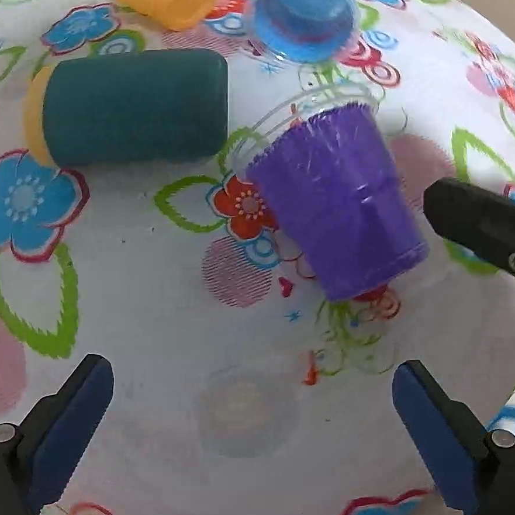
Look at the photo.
The width across the purple cup at (x=326, y=177) works out to 5.5 cm.
A string stretched from the purple cup at (x=326, y=177) to the blue cup at (x=303, y=14) would measure 17.1 cm.
As for the blue cup at (x=303, y=14) and the purple cup at (x=326, y=177), the farther away is the blue cup.
